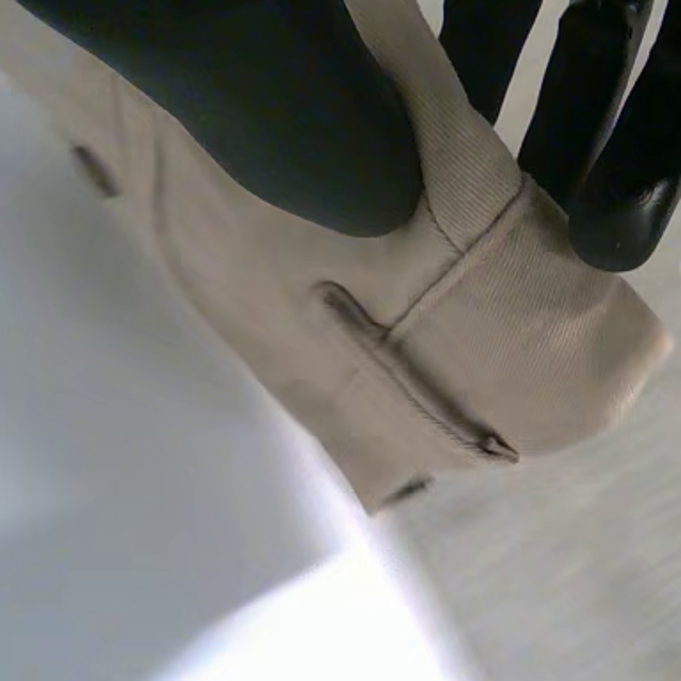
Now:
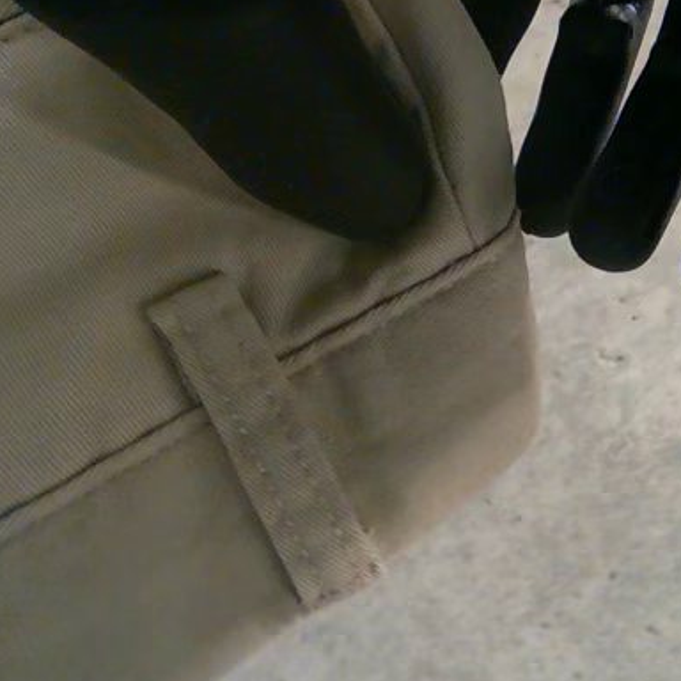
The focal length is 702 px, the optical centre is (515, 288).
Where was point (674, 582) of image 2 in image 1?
out of view
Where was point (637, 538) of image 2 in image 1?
out of view
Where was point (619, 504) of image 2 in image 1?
out of view
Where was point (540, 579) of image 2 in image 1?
out of view
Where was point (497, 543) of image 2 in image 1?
out of view
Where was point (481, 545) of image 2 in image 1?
out of view
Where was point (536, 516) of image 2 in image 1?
out of view
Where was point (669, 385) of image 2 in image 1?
out of view
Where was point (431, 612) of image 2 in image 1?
out of view
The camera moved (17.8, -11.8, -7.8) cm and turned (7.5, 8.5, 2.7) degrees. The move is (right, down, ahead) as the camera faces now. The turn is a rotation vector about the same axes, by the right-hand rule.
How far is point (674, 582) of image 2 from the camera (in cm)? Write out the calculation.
Same point in image 1: out of view, so can't triangulate
Estimated depth ≈ 63.3 cm
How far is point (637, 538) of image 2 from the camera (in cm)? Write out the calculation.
Same point in image 1: out of view, so can't triangulate
Estimated depth ≈ 64.4 cm
